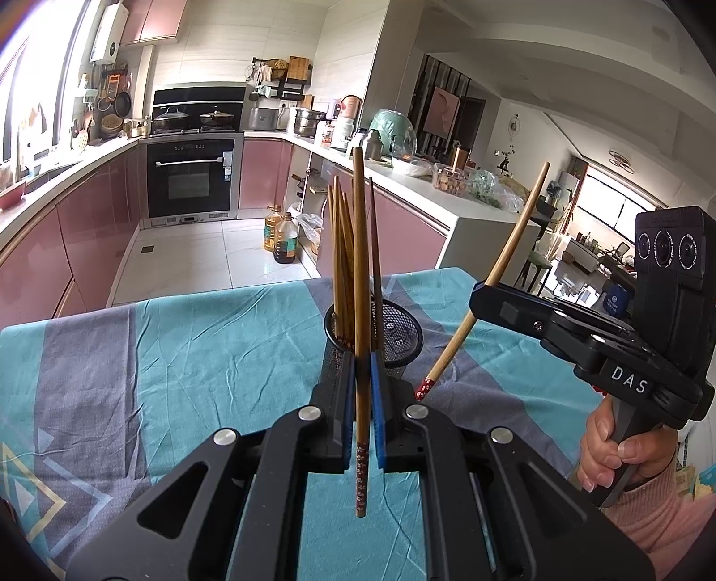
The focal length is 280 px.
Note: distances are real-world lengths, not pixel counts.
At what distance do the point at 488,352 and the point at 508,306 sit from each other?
0.302 meters

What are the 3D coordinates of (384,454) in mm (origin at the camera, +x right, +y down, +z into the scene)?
(7, 46, 66)

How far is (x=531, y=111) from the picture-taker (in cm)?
338.4

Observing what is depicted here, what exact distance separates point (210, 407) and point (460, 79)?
4.264 m

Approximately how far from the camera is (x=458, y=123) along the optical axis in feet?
10.678

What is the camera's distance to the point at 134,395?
19.9cm

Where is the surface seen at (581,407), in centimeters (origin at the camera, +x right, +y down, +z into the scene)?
(36.3, 19.4, 30.9)

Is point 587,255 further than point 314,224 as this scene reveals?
Yes

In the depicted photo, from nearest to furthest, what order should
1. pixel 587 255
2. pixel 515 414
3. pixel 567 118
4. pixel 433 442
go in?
pixel 433 442
pixel 515 414
pixel 567 118
pixel 587 255

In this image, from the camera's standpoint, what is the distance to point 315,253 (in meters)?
1.654

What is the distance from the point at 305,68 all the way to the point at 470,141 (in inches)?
104.59

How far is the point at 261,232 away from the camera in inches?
83.63

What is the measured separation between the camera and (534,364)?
380mm

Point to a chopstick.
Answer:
(360, 268)

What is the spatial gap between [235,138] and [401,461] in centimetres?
234.5

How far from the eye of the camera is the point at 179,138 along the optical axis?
153.9 cm

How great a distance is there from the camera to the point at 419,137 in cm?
311.4

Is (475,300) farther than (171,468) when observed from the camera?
No
